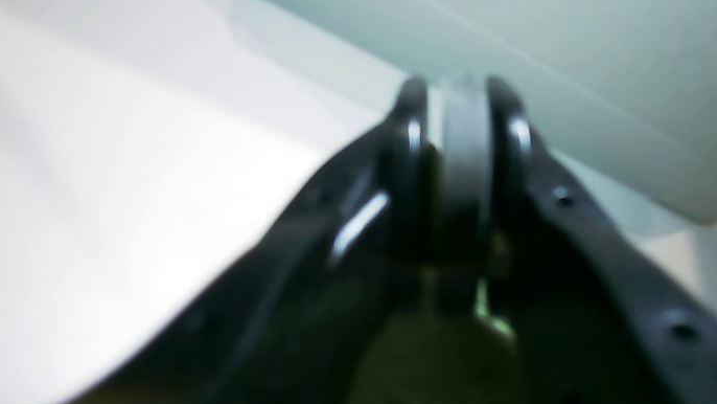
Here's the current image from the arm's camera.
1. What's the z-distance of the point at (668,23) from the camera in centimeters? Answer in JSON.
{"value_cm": 43.6}
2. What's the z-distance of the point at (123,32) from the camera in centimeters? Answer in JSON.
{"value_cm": 44.6}
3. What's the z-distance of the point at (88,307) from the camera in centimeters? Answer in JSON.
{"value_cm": 36.6}
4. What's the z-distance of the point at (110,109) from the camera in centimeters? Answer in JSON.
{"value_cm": 41.9}
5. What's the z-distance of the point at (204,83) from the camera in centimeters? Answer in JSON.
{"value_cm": 45.5}
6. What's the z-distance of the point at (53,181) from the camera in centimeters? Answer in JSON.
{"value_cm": 38.6}
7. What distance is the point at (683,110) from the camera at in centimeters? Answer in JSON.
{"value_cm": 51.5}
